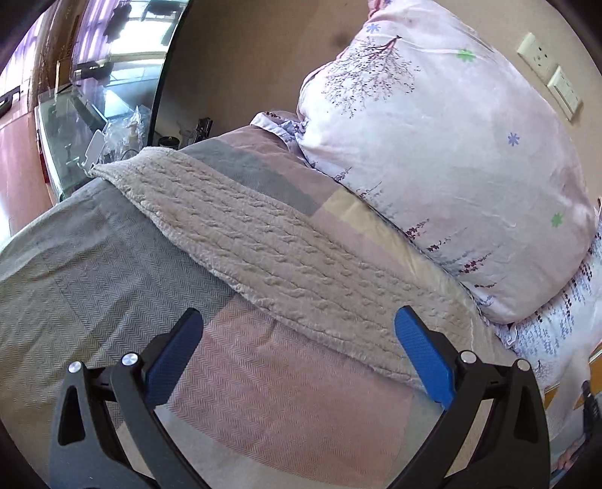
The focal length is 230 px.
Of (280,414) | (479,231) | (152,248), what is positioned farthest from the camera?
(479,231)

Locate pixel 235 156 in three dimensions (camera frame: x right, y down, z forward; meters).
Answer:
(-0.072, -0.098, 0.233)

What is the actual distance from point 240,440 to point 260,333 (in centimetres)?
7.1

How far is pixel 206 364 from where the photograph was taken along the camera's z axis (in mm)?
111

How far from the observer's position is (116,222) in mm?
130

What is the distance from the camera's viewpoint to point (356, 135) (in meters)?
0.251

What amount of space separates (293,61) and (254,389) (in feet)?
1.776

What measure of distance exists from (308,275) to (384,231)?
0.494 ft

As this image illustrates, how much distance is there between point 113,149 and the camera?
1.432ft

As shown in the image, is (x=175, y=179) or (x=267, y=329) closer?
(x=267, y=329)

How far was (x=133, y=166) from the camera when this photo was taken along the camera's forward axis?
0.525ft

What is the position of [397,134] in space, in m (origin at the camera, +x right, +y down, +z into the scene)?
(0.109, -0.127, 0.225)

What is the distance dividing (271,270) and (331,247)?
0.072 metres

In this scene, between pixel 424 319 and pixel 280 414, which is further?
pixel 424 319

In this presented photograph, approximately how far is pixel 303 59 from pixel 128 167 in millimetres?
412

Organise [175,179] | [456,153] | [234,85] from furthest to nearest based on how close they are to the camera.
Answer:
[234,85] → [456,153] → [175,179]

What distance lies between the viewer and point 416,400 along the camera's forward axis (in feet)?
0.494

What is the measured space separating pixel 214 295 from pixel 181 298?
0.072 feet

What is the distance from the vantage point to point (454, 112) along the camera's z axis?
0.607ft

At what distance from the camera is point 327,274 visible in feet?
0.618

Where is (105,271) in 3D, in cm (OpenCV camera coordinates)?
(-12.5, 1.6, 10.8)

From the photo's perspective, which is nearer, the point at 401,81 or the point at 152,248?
the point at 152,248

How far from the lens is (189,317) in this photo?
9.5 cm
